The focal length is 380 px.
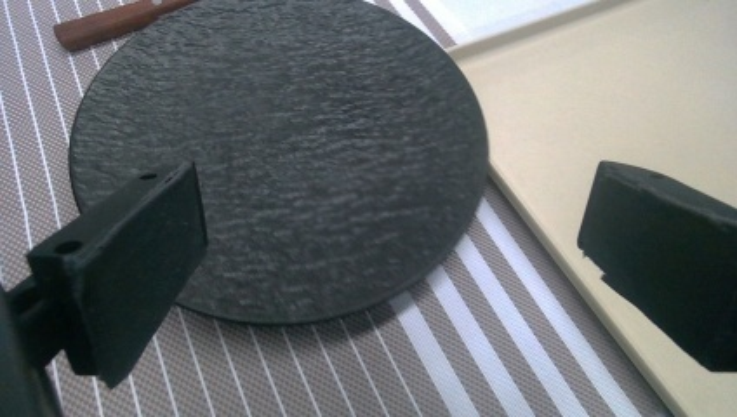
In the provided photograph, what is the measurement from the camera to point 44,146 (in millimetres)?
197

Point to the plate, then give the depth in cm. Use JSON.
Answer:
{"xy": [287, 146], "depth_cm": 20.6}

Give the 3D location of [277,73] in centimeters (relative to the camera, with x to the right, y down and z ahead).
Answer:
(-5.4, -8.0, 22.4)

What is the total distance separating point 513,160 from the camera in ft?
0.74

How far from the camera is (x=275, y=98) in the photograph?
21.8cm

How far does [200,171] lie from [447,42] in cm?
19.0

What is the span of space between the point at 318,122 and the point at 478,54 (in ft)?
0.43

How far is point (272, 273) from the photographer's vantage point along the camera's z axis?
0.17m

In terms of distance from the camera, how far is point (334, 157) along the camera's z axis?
0.20m

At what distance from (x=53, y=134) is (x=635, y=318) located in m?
0.32

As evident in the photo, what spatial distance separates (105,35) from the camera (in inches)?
9.05

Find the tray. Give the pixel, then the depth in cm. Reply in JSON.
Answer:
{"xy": [598, 113], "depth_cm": 25.3}

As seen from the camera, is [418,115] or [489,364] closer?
[489,364]

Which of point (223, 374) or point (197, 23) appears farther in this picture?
point (197, 23)

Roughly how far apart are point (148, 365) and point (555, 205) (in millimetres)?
219

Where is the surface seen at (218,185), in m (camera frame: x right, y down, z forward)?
(-0.076, -0.012, 0.190)

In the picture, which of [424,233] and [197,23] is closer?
[424,233]

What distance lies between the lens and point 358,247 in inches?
7.03

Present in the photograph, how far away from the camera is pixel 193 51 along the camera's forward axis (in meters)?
0.22
